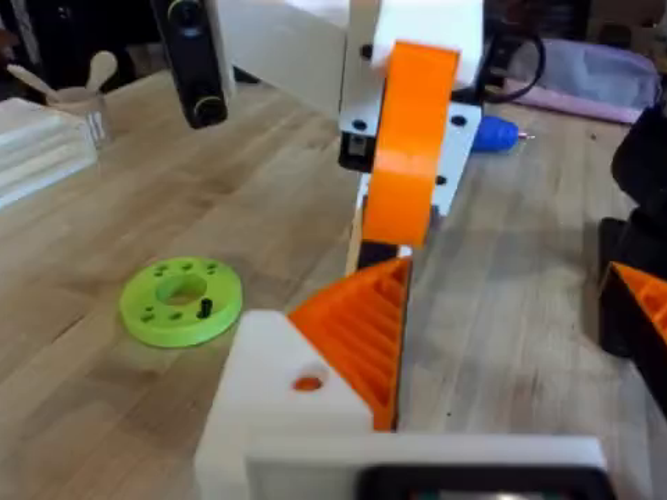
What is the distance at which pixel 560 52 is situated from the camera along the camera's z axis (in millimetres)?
763

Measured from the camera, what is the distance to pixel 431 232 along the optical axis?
1.685 ft

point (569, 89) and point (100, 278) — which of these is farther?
point (569, 89)

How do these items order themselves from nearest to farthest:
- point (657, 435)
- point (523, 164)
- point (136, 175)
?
point (657, 435) → point (136, 175) → point (523, 164)

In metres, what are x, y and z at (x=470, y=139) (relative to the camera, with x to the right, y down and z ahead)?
(0.066, -0.053, 0.241)

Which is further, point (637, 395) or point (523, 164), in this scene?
point (523, 164)

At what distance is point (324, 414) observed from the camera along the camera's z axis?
0.330ft

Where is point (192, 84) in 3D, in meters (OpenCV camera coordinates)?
(-0.087, -0.103, 0.323)

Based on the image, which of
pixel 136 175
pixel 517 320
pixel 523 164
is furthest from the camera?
pixel 523 164

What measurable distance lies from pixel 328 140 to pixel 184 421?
440 millimetres

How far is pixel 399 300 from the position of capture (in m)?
0.149

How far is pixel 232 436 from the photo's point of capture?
9.7 centimetres

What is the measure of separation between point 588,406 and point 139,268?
0.378 metres

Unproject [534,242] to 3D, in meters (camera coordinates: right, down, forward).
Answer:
(0.205, -0.008, 0.502)

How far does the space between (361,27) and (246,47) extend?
0.279ft

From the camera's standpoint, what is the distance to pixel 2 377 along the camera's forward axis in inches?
14.21

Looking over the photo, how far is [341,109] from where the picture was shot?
266 millimetres

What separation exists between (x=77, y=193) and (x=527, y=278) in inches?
18.37

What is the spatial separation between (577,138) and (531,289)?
1.239 ft

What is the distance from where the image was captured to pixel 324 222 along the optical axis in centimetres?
52.2

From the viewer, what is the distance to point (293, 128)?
0.709m

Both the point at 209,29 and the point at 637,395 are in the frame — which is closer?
the point at 209,29

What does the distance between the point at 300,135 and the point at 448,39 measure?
538 mm
